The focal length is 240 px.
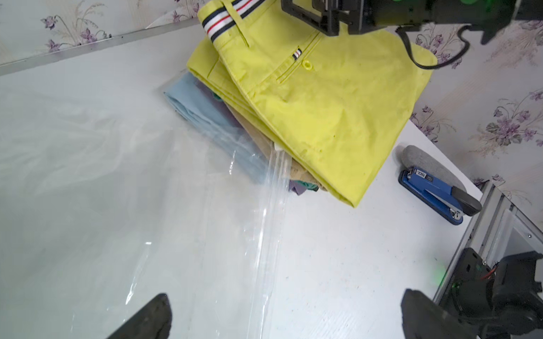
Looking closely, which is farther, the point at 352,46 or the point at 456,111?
the point at 456,111

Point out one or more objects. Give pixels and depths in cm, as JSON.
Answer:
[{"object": "blue stapler", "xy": [432, 195], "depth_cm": 47.8}, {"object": "vacuum bag", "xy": [102, 181], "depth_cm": 35.8}]

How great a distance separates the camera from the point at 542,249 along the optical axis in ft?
1.66

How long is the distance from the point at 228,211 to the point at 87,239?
17.7cm

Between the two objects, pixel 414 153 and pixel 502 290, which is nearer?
pixel 502 290

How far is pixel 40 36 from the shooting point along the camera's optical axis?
0.42 m

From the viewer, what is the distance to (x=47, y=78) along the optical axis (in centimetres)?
40.8

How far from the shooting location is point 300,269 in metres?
0.37

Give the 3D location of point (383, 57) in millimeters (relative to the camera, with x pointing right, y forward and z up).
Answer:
(144, 295, 136)

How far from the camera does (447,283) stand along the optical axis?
0.42m

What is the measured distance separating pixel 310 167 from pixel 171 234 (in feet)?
0.71

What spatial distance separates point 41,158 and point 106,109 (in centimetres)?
10.6

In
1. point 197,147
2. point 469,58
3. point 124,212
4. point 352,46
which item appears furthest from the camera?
point 469,58

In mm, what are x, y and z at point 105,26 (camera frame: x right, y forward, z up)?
(-309, 472, 253)

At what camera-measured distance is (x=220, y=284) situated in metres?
0.33

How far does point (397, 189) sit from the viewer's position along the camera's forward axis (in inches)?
18.84

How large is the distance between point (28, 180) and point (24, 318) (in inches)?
6.28

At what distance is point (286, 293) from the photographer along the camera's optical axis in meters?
0.35
